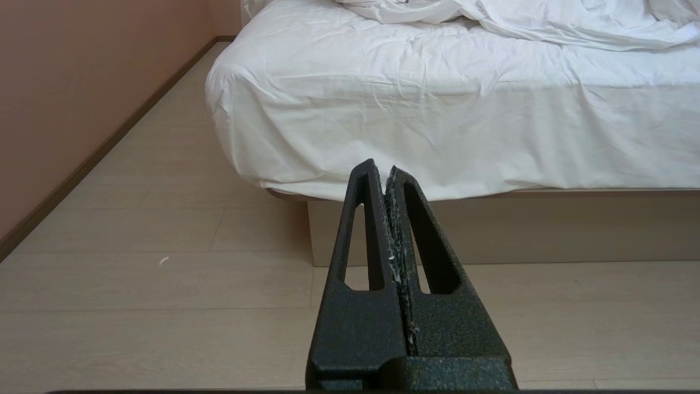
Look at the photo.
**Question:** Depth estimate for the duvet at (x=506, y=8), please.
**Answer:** It's 81.4 cm away.

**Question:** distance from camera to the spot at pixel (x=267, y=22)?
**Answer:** The camera is 86.7 cm from the spot at pixel (x=267, y=22).

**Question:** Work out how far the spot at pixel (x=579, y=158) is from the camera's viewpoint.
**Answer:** Roughly 72.3 cm.

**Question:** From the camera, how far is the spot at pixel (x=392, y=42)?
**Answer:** 73.9 cm or so.

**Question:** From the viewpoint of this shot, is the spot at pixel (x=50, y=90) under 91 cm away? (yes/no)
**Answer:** no

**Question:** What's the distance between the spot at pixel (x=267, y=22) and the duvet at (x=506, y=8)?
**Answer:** Roughly 53.9 cm in a straight line.

